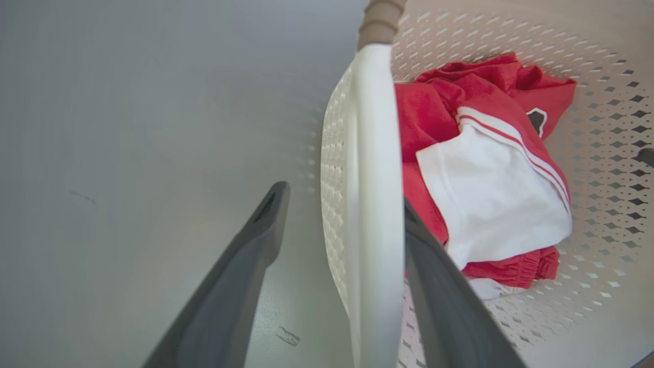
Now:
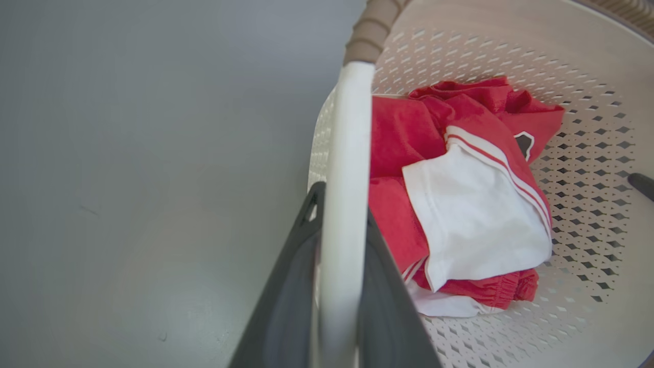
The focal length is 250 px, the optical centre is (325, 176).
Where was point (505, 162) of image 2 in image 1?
moved
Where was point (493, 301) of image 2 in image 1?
moved
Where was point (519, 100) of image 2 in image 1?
moved
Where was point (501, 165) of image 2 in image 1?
moved
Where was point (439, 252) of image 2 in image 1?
moved
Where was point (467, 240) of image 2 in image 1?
moved
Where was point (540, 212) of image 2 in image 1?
moved
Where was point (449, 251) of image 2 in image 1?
moved
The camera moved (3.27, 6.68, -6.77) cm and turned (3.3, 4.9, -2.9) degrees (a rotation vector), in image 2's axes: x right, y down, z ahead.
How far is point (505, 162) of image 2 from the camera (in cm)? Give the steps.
Match in image 1: it moved, so can't triangulate
Depth by eye ~ 15.9 cm
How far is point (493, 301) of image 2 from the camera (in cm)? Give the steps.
Match in image 1: it moved, so can't triangulate
Depth by eye ~ 18.6 cm
